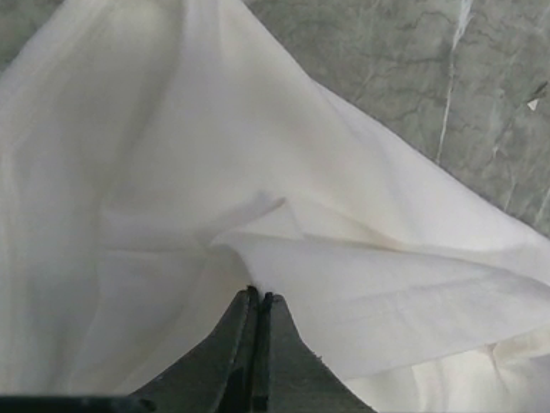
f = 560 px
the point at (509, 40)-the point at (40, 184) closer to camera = the point at (40, 184)
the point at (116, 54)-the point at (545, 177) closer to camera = the point at (116, 54)
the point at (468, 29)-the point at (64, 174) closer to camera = the point at (64, 174)
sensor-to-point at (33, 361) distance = 157 mm
